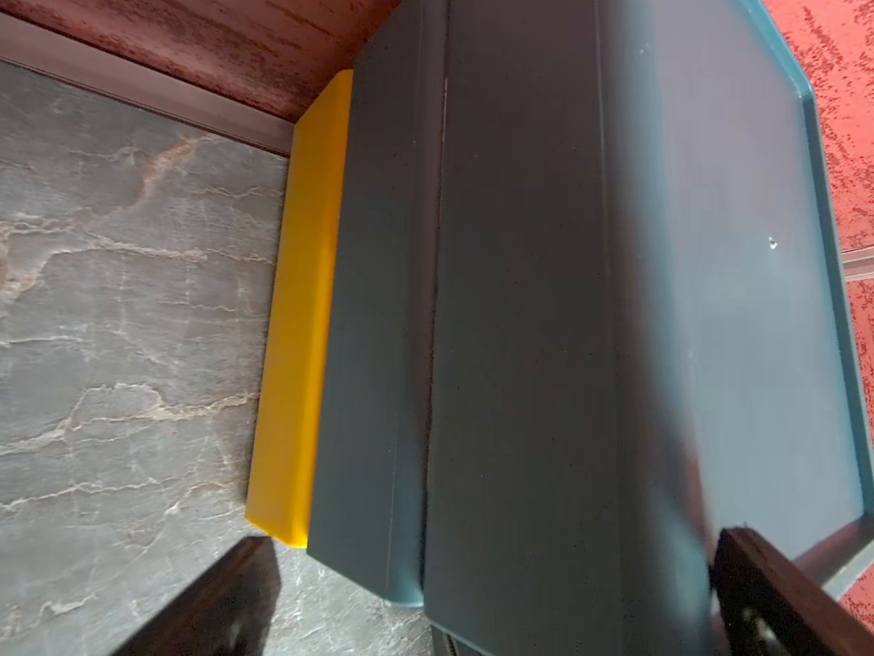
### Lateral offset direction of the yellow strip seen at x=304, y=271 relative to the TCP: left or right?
left

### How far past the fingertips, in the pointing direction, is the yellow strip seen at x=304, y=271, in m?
0.135

